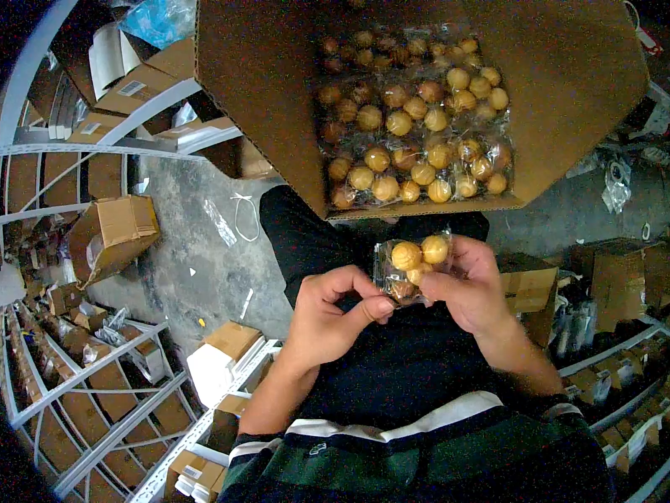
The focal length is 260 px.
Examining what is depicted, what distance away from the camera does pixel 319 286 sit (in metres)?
0.22

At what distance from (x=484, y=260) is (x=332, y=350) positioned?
16.6 cm

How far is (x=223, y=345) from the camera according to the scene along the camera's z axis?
42.32 inches

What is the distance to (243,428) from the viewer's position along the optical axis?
303mm

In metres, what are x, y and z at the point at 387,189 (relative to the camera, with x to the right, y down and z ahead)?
(0.047, -0.056, 0.225)

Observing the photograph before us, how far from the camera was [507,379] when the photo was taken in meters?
0.24

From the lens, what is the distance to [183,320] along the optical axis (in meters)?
1.30

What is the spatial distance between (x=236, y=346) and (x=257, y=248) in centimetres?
45.8

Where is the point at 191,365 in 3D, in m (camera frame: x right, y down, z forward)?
(-0.615, 0.478, 0.888)

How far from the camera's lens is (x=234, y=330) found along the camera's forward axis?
46.80 inches

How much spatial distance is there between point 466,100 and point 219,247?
1209 millimetres

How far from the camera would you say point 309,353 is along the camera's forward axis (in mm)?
232

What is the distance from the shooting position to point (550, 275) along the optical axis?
0.65 m

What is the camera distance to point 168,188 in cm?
119.7

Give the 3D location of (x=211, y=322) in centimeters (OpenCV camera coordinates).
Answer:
(-68.7, 38.8, 126.3)
